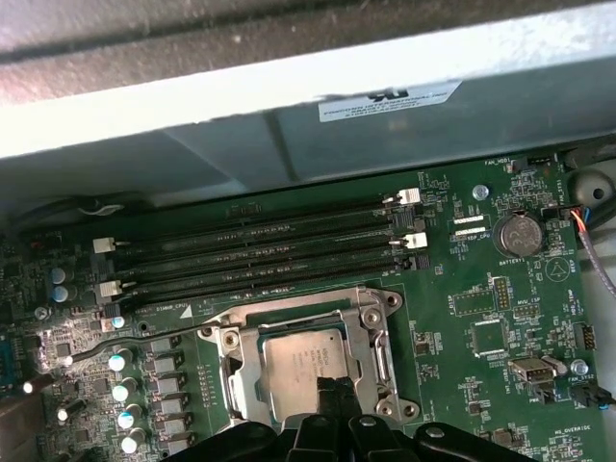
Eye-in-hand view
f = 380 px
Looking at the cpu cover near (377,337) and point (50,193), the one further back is the cpu cover near (377,337).
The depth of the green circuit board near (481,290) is 7.5 inches.
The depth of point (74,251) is 7.6 inches.
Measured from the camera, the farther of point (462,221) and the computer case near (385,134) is point (462,221).
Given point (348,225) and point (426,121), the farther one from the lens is point (348,225).
